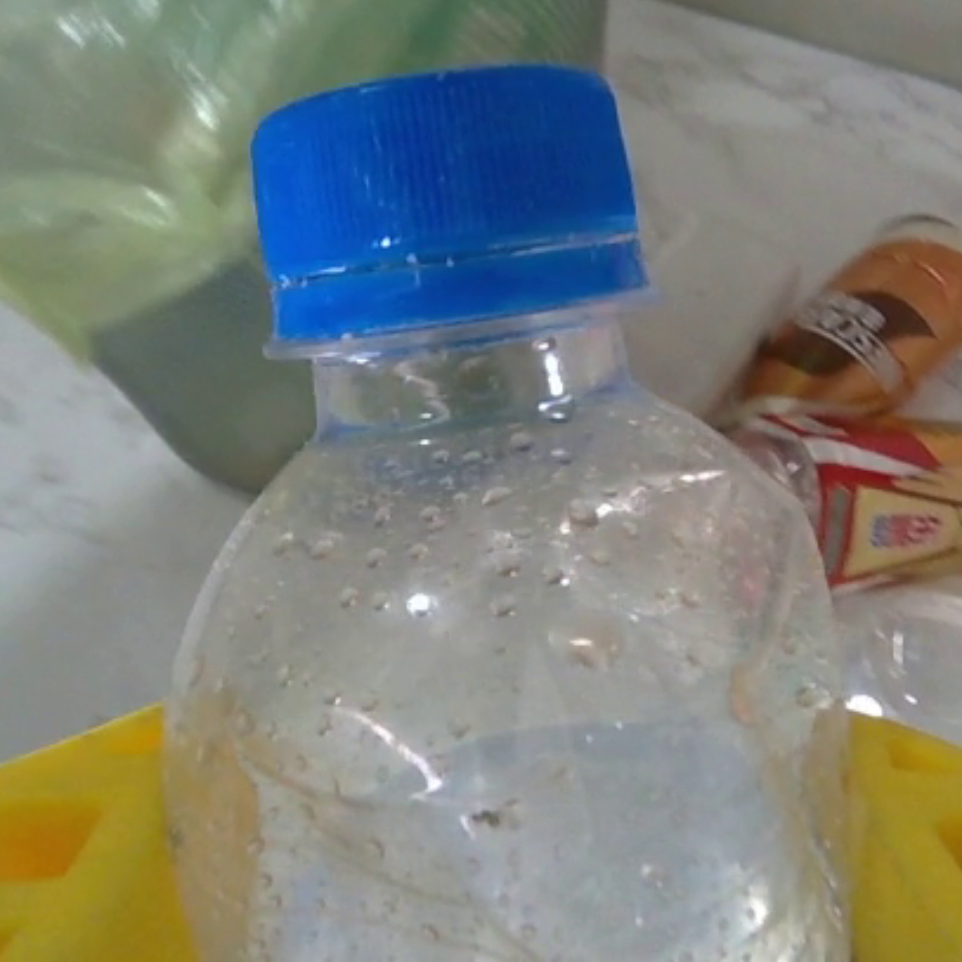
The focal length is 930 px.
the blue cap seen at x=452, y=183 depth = 6.5 cm
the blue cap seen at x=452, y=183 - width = 1.8 cm
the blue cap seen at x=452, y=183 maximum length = 2.9 cm
